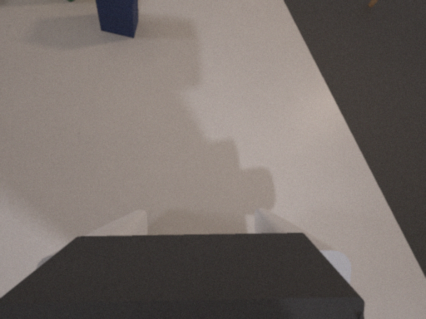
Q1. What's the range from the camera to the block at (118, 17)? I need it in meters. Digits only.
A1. 0.195

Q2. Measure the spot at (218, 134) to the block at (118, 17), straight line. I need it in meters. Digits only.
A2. 0.139

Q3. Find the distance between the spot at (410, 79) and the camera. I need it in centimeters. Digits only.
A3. 167.6

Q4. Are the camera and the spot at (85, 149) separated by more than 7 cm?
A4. yes

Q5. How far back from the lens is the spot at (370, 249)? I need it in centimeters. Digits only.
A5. 17.6

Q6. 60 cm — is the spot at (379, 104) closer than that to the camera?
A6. no

